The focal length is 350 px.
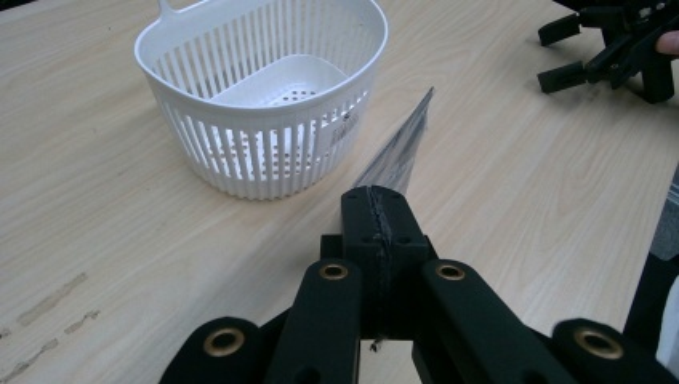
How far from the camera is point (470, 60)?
1.305ft

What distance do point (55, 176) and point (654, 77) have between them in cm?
56.4

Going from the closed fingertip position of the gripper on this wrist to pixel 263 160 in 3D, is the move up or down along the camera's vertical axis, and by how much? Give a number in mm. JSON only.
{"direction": "up", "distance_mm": 28}

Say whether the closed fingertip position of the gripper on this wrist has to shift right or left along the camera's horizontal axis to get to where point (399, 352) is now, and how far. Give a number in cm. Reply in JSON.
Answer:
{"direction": "right", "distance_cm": 2.8}

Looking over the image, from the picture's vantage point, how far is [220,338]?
0.059 m

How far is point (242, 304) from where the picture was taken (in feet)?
0.721

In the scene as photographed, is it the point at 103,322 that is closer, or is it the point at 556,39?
the point at 103,322

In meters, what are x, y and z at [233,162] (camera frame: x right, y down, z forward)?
(-0.067, -0.019, 0.217)

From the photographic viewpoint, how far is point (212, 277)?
0.743 ft

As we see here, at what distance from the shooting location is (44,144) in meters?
0.267

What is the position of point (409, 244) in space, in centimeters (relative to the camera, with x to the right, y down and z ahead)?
(1.6, 1.2, 8.3)

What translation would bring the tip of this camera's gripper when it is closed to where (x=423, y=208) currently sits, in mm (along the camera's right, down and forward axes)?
(57, 6, 163)

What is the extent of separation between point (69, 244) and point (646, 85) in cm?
55.5

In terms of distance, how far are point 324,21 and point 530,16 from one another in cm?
34.6

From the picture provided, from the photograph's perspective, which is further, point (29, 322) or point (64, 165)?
point (64, 165)

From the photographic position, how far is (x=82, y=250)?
8.88 inches

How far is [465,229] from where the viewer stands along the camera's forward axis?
0.271 metres

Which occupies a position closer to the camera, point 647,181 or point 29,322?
point 29,322

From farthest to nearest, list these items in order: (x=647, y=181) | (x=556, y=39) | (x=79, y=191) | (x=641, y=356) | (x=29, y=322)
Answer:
(x=556, y=39) → (x=647, y=181) → (x=79, y=191) → (x=29, y=322) → (x=641, y=356)

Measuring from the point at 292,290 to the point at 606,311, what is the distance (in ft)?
0.735

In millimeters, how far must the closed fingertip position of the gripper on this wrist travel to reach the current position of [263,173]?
133

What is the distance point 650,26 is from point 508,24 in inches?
6.39

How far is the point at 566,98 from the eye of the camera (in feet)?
1.242

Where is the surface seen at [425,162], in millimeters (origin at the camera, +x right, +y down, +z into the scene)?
(74, -26, 303)

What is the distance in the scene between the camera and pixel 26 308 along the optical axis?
0.204 m

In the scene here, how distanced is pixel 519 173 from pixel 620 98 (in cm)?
19.8

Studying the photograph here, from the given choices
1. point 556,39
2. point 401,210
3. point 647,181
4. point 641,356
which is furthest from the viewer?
point 556,39
